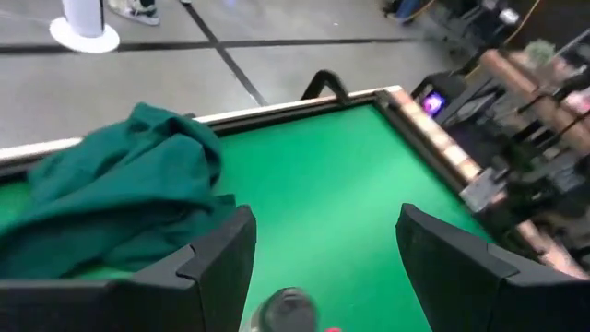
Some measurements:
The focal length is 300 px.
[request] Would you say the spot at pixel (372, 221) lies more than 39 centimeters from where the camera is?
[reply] Yes
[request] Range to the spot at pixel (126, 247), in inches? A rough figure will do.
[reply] 12 inches
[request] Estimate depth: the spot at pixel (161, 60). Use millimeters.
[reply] 1776 millimeters
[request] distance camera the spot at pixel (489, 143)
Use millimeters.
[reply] 2431 millimeters
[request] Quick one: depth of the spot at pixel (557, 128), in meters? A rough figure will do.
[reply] 1.55 meters
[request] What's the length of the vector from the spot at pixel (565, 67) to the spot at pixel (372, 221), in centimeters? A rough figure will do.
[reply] 212 centimeters
